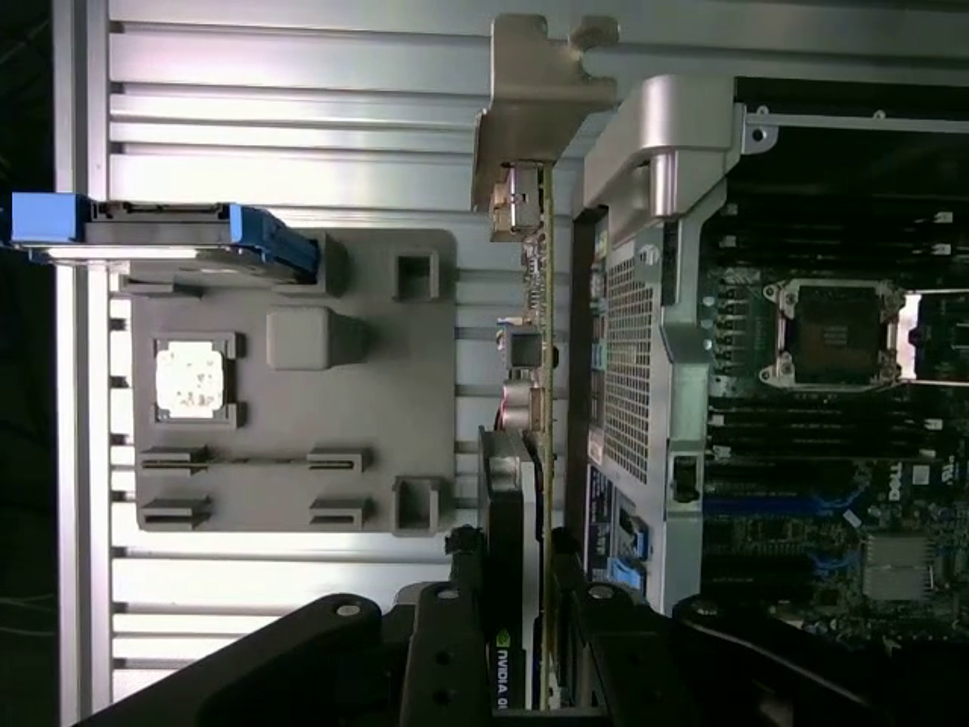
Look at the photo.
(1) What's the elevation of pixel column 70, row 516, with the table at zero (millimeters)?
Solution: 0 mm
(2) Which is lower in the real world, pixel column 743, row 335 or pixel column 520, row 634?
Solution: pixel column 743, row 335
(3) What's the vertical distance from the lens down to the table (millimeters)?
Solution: 413 mm
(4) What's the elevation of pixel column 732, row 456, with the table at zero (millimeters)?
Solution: 18 mm
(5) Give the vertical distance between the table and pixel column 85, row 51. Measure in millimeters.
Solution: 0 mm
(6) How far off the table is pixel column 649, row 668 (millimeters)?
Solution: 334 mm
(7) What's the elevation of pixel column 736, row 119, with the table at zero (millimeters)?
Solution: 165 mm
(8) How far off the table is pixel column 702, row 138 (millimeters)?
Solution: 166 mm
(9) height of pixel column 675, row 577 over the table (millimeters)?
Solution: 166 mm
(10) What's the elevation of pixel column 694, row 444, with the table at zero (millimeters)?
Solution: 166 mm
